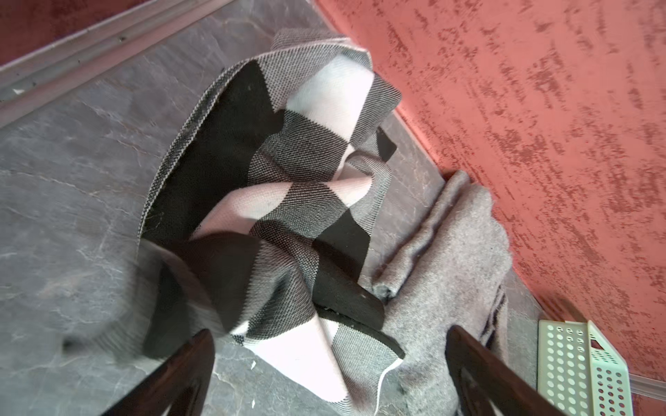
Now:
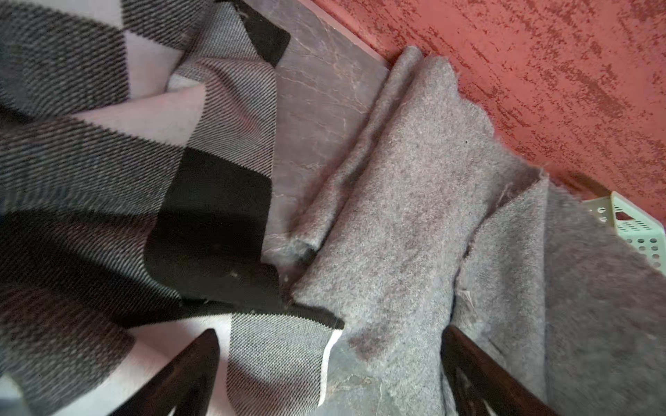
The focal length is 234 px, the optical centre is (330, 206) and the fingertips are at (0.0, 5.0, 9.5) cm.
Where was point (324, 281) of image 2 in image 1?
[398, 320]
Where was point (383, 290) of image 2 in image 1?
[431, 341]
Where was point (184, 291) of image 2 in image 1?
[319, 297]
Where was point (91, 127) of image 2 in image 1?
[330, 191]
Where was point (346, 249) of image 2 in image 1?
[416, 302]
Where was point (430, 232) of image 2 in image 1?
[465, 309]
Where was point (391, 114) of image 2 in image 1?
[446, 214]
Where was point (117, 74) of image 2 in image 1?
[337, 162]
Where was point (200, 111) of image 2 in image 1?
[366, 192]
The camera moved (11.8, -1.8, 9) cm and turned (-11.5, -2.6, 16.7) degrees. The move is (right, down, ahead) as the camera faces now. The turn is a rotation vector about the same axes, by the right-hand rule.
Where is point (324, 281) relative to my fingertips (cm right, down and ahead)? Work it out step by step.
Same point in image 1: (398, 320)
Lens distortion: small
Corrected for the turn = (398, 320) rotated by (11.5, 2.6, -16.7) degrees = (427, 244)
Disparity in x = 427 - 324 = 103 px
Pixels from centre = 427 - 330 = 97 px
Depth = (focal length * move right - pixels from centre * move ahead) / disparity = (234 * 11.8 - 97 * 9) / 103 = (2761.2 - 873) / 103 = 1888.2 / 103 = 18.3 cm
Right of the camera ≈ -0.5 cm
Down from the camera ≈ 5.5 cm
Offset = (right, down, depth) - fingertips = (-0.5, 5.5, 18.3) - (0.0, 5.0, 9.5) = (-0.5, 0.5, 8.8) cm
Between the fingers? no
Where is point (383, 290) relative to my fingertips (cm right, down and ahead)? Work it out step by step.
Same point in image 1: (431, 341)
Lens distortion: small
Corrected for the turn = (431, 341) rotated by (11.5, 2.6, -16.7) degrees = (462, 254)
Disparity in x = 462 - 383 = 79 px
Pixels from centre = 462 - 330 = 132 px
Depth = (focal length * move right - pixels from centre * move ahead) / disparity = (234 * 11.8 - 132 * 9) / 79 = (2761.2 - 1188) / 79 = 1573.2 / 79 = 19.9 cm
Right of the camera ≈ 4.5 cm
Down from the camera ≈ 6.7 cm
Offset = (right, down, depth) - fingertips = (4.5, 6.7, 19.9) - (0.0, 5.0, 9.5) = (4.5, 1.7, 10.4) cm
Between the fingers? no
